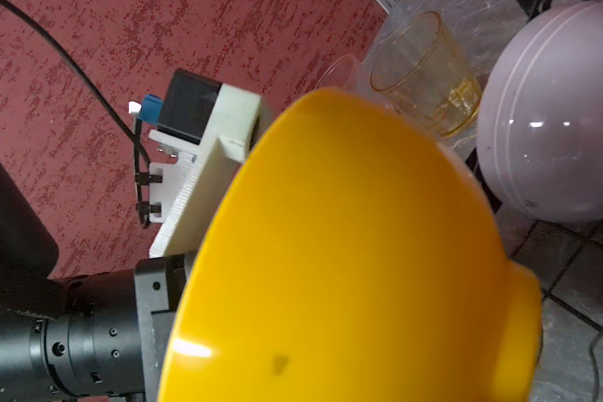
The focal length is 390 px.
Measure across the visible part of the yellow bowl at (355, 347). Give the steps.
Actual size ≈ 6.3 cm
Edges: (185, 289), (530, 382)
Size in pixels = √((530 - 185)² + (382 - 289)²) = 357 px
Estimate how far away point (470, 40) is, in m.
0.45
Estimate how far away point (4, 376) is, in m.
0.17
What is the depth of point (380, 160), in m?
0.07
